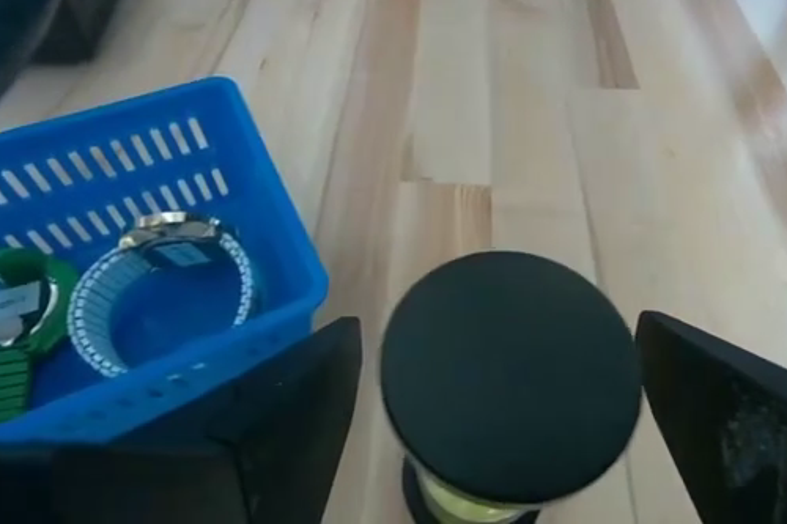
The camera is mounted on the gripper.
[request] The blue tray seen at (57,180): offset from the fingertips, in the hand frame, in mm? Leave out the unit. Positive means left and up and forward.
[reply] [157, 15, 85]
